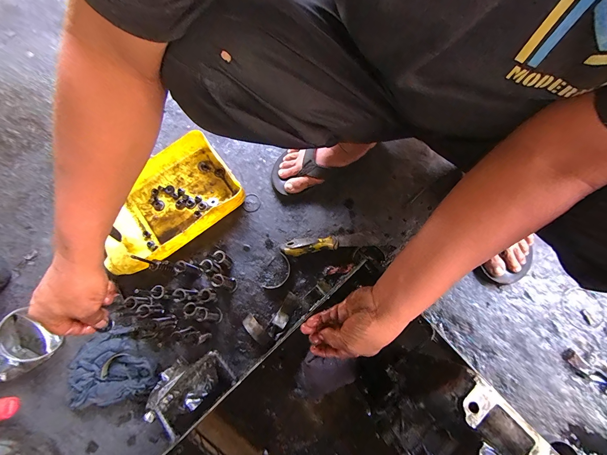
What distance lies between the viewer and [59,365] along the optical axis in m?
0.51

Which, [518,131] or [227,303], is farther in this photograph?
[227,303]

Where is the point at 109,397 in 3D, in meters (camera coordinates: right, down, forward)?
(-0.329, 0.288, 0.469)

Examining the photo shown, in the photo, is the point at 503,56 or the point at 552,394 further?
the point at 552,394

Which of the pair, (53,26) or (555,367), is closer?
(555,367)

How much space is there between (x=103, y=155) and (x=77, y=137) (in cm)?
2.4

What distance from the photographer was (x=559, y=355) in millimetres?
490

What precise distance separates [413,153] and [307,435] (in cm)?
57.7

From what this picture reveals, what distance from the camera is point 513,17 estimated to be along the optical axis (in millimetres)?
188

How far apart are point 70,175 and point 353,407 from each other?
0.51 m

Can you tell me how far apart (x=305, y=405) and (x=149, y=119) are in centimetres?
47.9

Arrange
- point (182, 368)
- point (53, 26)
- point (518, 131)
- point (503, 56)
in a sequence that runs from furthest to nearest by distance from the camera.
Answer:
point (53, 26), point (182, 368), point (518, 131), point (503, 56)

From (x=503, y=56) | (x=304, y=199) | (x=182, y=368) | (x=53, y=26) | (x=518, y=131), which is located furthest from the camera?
(x=53, y=26)

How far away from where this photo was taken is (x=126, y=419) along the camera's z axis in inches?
19.15

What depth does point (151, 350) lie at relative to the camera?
20.44 inches

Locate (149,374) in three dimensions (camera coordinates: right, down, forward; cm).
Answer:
(-27.0, 25.8, 48.6)

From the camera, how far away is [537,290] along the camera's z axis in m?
0.52

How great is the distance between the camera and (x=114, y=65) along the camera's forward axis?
0.758 ft

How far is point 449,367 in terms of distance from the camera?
310mm

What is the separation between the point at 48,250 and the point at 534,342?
3.130 feet

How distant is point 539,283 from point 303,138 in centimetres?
54.3

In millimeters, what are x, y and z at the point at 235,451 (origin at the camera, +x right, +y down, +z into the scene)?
(-112, 367, 455)

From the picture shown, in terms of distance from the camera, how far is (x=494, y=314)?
51.2 centimetres
